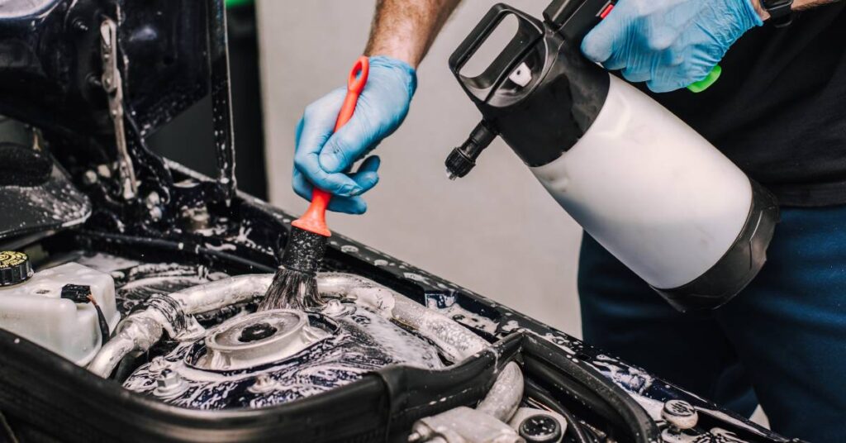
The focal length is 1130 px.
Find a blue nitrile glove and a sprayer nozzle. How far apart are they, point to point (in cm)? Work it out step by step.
Blue nitrile glove: pixel (352, 137), depth ≈ 117.0 cm
Sprayer nozzle: pixel (468, 150), depth ≈ 111.1 cm
Gap across the image ≈ 12.0 cm
Depth gap = 117.0 − 111.1 = 5.9 cm
Total distance = √(gap across the image² + depth gap²) = √(12.0² + 5.9²) = 13.4 cm
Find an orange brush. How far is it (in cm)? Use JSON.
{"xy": [312, 226], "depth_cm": 110.0}
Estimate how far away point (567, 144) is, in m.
1.039
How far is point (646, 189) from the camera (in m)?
1.042
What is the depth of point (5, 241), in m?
1.161
